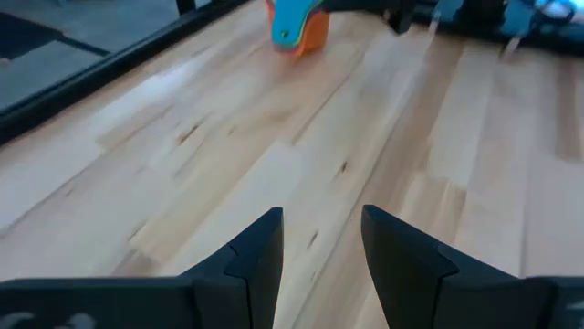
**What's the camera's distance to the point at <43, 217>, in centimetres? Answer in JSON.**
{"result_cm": 24.0}

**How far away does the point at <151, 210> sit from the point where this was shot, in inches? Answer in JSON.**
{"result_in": 9.6}

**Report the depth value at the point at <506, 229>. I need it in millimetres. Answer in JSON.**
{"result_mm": 228}

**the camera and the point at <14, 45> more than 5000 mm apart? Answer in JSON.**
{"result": false}

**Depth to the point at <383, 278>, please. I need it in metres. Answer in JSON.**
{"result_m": 0.086}

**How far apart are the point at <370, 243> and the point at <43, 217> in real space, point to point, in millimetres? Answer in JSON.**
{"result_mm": 272}

